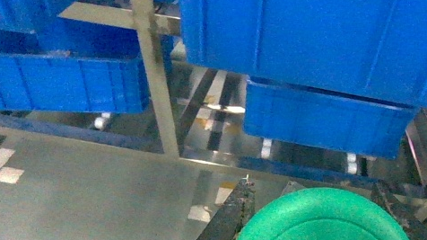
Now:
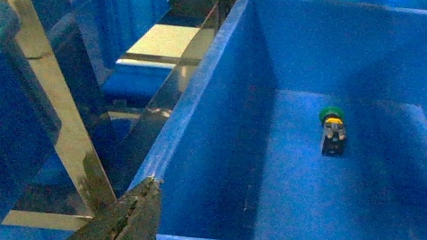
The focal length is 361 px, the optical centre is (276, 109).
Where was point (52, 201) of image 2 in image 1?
[104, 0]
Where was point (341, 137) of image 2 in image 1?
out of view
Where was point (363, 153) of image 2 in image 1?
hidden
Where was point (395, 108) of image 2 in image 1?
out of view
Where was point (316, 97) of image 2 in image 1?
out of view
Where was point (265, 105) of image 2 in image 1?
out of view
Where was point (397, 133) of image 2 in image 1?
out of view
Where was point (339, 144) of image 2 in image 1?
out of view
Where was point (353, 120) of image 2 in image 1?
out of view
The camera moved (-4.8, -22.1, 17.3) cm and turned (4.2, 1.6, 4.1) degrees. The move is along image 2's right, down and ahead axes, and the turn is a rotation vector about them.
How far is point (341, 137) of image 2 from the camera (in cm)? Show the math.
Same point in image 1: out of view, so can't triangulate
Estimated depth ≈ 50.2 cm
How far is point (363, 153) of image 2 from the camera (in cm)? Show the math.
Same point in image 1: hidden, so can't triangulate
Estimated depth ≈ 53.8 cm
